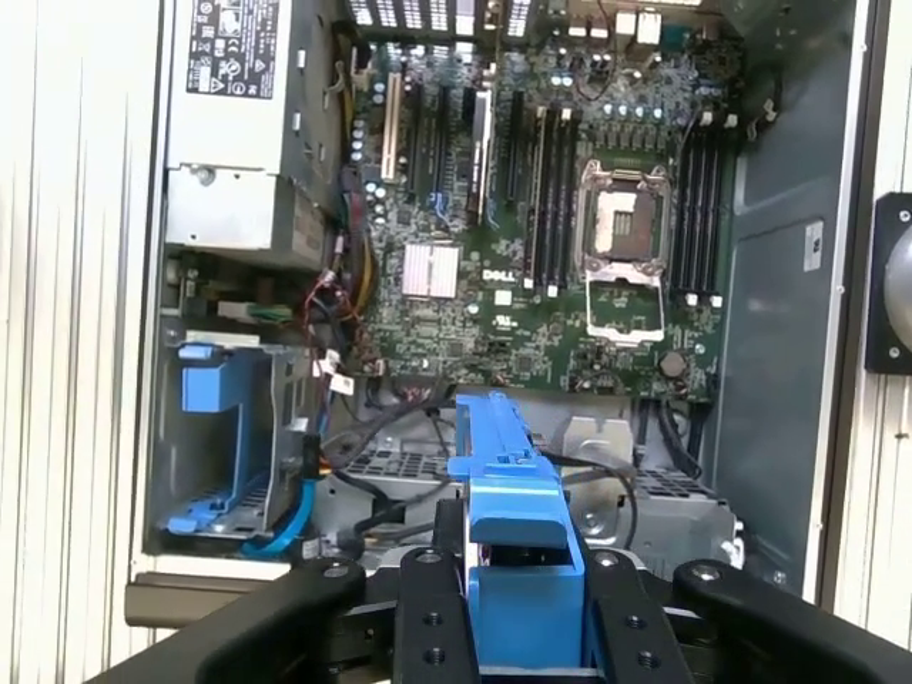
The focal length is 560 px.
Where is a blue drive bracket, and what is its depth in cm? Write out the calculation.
Pixel: (527, 626)
Opposite edges: (470, 538), (571, 523)
Span in pixels = sqrt((571 - 470)**2 + (538 - 523)**2) = 102 px
True span ~ 1.9 cm
Distance from the camera = focal length * true span / span in pixels = 560 * 1.9 / 102 = 10.4 cm
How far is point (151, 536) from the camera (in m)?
0.329
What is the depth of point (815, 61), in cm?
36.2
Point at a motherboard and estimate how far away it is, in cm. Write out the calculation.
Pixel: (546, 181)
Opposite edges: (526, 387), (549, 38)
Span in pixels = sqrt((549 - 526)**2 + (387 - 38)**2) = 350 px
True span ~ 29.0 cm
Distance from the camera = focal length * true span / span in pixels = 560 * 29.0 / 350 = 46.4 cm
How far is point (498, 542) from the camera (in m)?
0.104
